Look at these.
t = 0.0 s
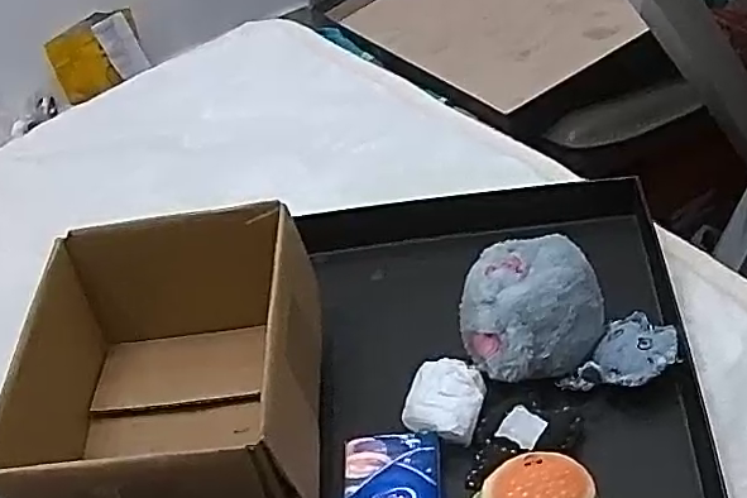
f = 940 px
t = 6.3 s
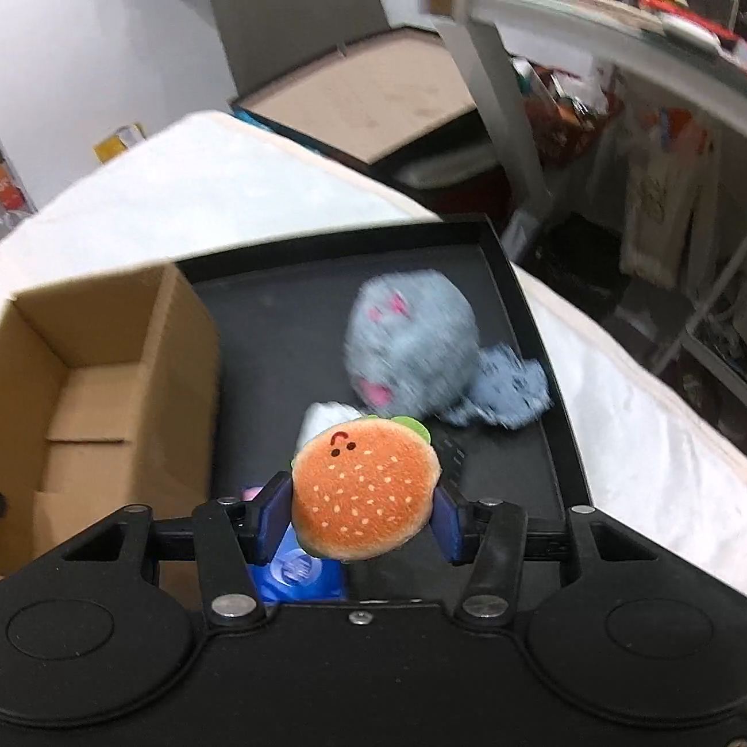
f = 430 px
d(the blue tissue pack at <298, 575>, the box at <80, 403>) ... 21 cm
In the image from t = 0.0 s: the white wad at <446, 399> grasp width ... 4 cm
